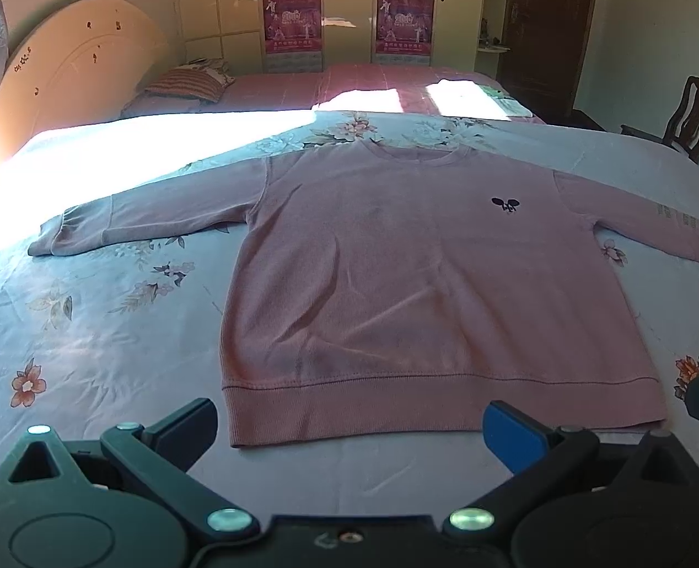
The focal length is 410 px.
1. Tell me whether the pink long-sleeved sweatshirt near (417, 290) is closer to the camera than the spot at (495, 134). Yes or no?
yes
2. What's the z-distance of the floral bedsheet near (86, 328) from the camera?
410 millimetres
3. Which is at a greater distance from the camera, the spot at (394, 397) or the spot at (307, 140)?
the spot at (307, 140)
